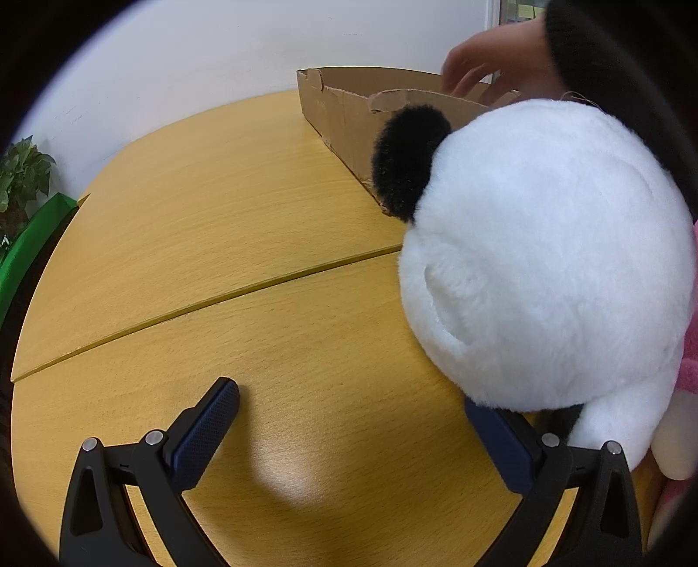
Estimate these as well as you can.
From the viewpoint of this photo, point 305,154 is 268mm away.
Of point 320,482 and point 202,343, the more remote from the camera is point 202,343.
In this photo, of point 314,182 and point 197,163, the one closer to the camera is point 314,182.
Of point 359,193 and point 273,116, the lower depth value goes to point 359,193.
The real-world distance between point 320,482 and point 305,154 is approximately 299mm.
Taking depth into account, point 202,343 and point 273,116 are 443mm apart.
